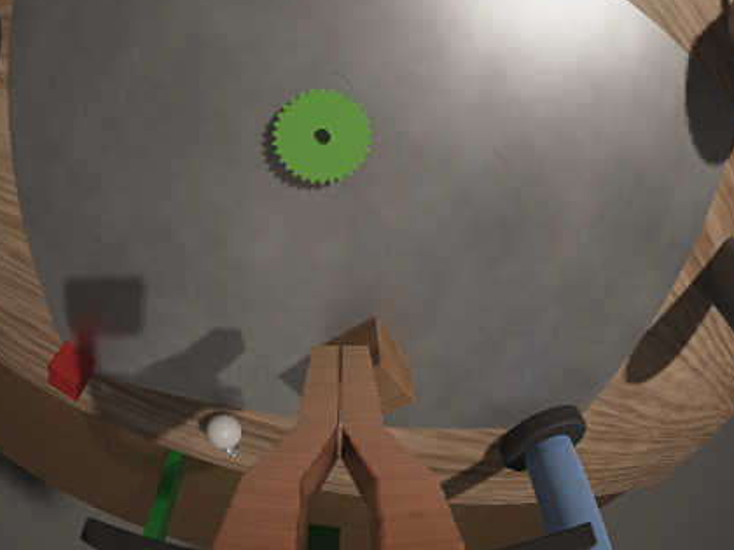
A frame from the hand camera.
### How far is the gear at [322, 116] away from the bulb at [224, 433]?
The gear at [322, 116] and the bulb at [224, 433] sit about 22.0 cm from each other.

### Estimate depth: the cube at [383, 364].
The distance from the camera to the cube at [383, 364] is 16.3 cm.

### Range to the bulb at [224, 433]?
In camera coordinates, the bulb at [224, 433] has a depth of 21.6 cm.

### Please determine how far apart the cube at [383, 364] and pixel [32, 302] are.
As the crow flies, the cube at [383, 364] to pixel [32, 302] is 27.1 cm.

### how far away is the gear at [322, 116] from the camera in this shot
Measured from the camera, the gear at [322, 116] is 12.7 cm away.

